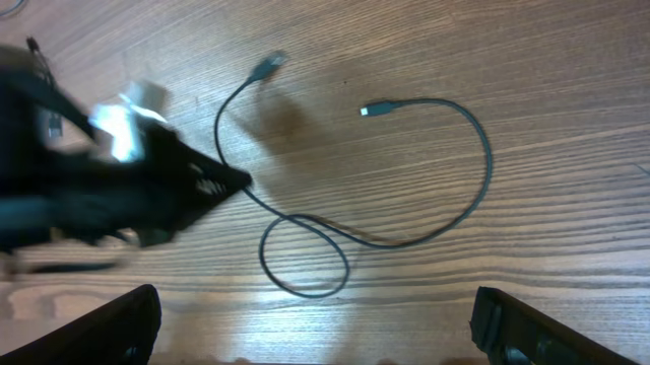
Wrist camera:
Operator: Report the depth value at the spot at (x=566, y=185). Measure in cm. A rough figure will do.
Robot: 29 cm
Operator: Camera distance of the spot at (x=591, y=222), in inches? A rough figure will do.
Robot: 11 in
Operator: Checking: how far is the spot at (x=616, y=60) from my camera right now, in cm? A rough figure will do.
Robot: 27 cm
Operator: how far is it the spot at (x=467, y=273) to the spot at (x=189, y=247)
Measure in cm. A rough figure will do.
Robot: 35 cm
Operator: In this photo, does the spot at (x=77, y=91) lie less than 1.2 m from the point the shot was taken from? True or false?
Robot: True
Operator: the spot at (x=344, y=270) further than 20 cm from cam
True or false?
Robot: True
